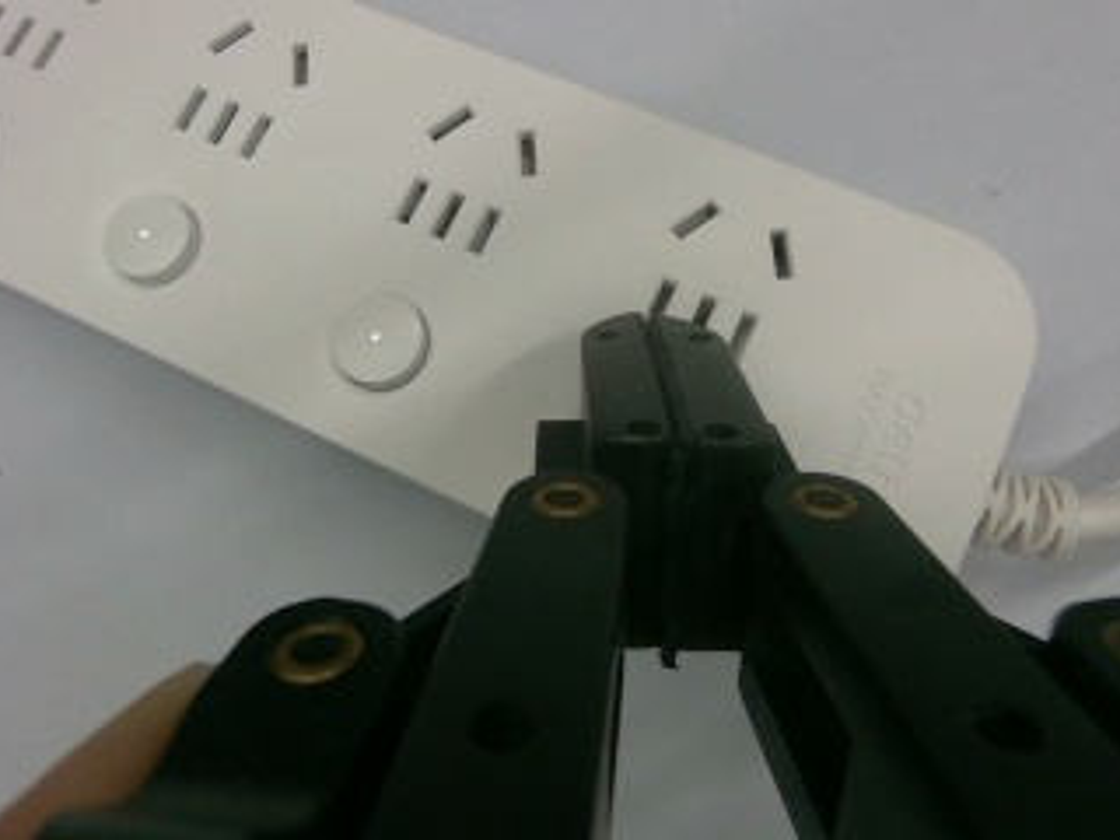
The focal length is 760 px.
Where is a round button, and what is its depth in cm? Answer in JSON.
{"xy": [379, 337], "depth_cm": 11.5}
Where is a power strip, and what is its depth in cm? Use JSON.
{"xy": [376, 194], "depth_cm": 12.2}
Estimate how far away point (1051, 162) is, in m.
0.147
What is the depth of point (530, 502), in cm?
7.3
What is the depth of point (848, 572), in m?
0.065
